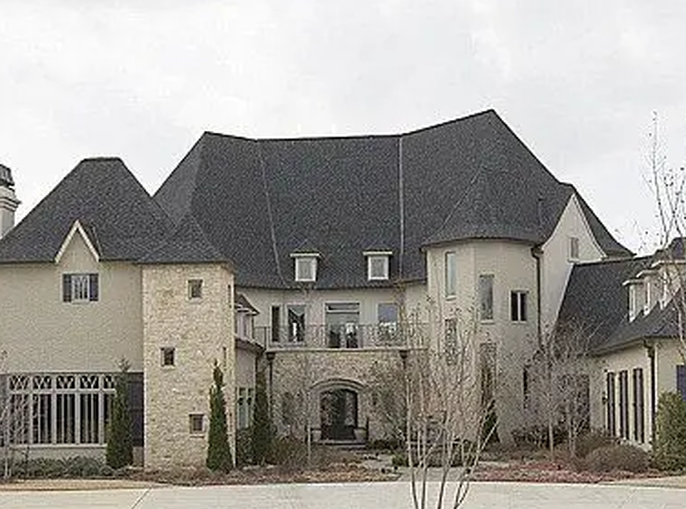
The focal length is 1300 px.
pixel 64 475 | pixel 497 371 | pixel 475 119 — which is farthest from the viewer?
pixel 475 119

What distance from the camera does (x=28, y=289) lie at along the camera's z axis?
36.3m

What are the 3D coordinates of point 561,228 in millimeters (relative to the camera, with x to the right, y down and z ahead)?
(7509, -879, 44702)

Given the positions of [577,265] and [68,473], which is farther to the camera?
[577,265]

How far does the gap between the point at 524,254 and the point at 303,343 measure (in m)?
8.23

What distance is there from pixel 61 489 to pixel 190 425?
5.15 m

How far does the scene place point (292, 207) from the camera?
49441 millimetres

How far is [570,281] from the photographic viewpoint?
44406 mm

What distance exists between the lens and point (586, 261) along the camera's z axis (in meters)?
46.0

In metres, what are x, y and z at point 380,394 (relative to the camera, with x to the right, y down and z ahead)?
(1.21, 4.55, 41.99)

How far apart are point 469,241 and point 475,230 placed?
0.42 metres

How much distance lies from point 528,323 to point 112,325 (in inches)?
570

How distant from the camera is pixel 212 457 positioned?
33.3 meters

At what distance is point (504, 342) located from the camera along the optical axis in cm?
4244

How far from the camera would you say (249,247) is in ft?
156

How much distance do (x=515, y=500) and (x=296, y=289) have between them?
2381 centimetres

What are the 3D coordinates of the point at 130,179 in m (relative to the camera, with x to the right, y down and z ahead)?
(-6.14, -2.16, 37.85)

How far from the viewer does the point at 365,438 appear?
4565cm

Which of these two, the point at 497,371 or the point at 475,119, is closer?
the point at 497,371

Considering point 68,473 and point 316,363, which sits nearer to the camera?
point 68,473

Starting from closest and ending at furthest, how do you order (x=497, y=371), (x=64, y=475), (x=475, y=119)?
(x=64, y=475) → (x=497, y=371) → (x=475, y=119)

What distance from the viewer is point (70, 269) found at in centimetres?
3618

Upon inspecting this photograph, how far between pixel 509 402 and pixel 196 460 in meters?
11.9
